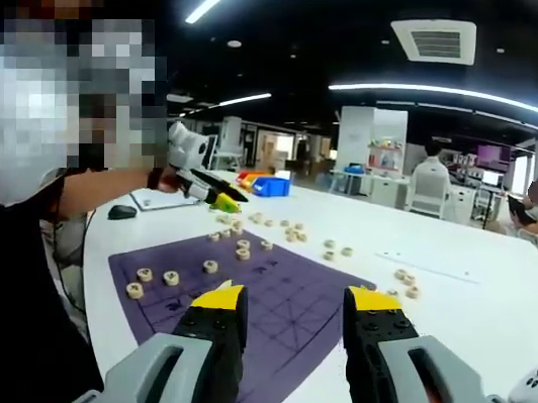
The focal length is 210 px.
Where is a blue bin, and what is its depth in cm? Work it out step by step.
Location: (266, 187)
Edge pixels: (252, 187), (289, 187)
Apparent size = 289 - 252 = 37 px
True size ≈ 18.4 cm
Depth = focal length × true size / apparent size = 210 × 18.4 / 37 = 104.4 cm
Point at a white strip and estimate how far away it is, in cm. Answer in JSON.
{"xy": [345, 86], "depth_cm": 386.5}
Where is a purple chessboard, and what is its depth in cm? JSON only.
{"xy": [295, 293], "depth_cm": 31.8}
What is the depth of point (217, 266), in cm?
36.6
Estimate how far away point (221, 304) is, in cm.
8.5
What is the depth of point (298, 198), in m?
1.029
